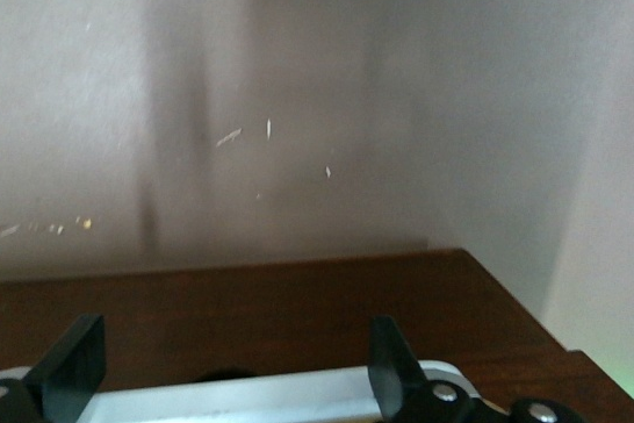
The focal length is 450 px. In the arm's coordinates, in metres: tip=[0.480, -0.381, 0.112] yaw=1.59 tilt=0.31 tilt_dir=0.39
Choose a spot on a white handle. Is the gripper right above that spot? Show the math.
White handle: at (238, 399)
Going straight down, the gripper lands at: (225, 187)
Gap right in the picture ~ -0.001 m
Gap up in the picture ~ -0.008 m
Picture right, in the arm's axes = (cos(yaw), sin(yaw)) = (cos(1.59), sin(1.59)) = (-0.019, 1.000)
Picture up, in the arm's axes = (-sin(yaw), cos(yaw)) = (-1.000, -0.019)
Move = gap right * picture right + gap up * picture up = -0.001 * (-0.019, 1.000) + (-0.008) * (-1.000, -0.019) = (0.008, -0.001) m
Goal = tip + move = (0.480, -0.381) + (0.008, -0.001) = (0.488, -0.382) m
Distance to move = sqrt(0.008**2 + (-0.001)**2) = 0.008 m
Lined up (within 0.02 m)? 0.008 < 0.02, so yes
